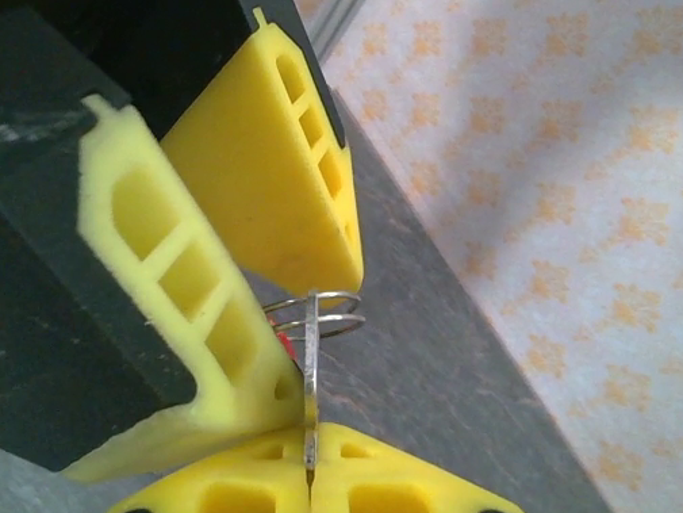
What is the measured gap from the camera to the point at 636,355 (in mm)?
595

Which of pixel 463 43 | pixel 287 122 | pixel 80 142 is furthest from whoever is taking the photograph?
pixel 463 43

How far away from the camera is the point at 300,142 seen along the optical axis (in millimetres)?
113

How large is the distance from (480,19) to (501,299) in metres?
0.357

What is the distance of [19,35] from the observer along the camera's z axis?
0.060 meters

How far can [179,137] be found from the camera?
11.9cm

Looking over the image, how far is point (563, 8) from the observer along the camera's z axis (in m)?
0.600

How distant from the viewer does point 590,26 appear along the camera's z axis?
58.4 cm

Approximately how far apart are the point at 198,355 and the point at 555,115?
64.0 cm

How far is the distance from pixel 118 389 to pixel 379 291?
570 millimetres

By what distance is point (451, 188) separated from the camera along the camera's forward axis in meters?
0.731

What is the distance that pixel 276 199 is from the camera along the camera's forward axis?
0.121m

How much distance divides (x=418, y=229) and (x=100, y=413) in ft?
2.276

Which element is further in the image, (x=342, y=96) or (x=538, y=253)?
(x=342, y=96)

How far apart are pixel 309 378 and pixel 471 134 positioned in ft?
2.177

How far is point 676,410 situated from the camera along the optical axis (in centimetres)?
57.5

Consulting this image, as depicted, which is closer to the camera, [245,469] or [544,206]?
[245,469]

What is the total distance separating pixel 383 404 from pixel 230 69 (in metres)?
0.471

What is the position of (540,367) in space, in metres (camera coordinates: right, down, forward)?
(0.248, 0.139, 0.673)

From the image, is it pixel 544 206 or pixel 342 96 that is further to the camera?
pixel 342 96

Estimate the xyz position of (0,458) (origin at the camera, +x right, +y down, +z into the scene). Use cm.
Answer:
(-22.5, 13.3, 33.5)

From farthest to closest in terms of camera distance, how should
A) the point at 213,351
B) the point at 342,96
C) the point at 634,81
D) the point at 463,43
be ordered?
the point at 342,96 > the point at 463,43 > the point at 634,81 > the point at 213,351

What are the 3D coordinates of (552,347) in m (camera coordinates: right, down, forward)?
(0.258, 0.111, 0.661)
